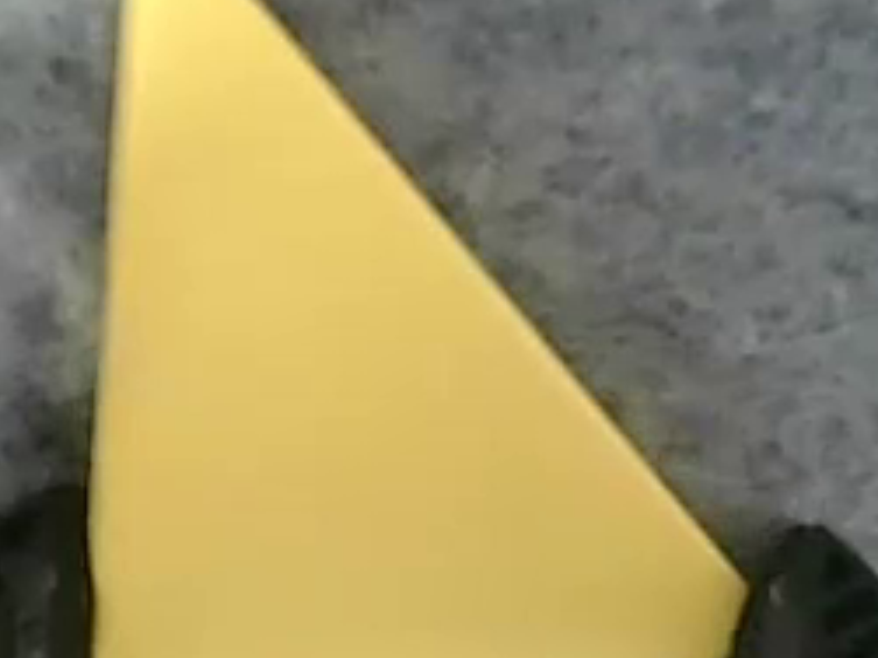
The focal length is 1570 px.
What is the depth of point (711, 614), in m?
0.117
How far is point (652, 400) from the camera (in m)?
0.115
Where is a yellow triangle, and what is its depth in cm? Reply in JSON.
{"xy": [400, 582], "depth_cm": 11.5}
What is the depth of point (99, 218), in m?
0.110
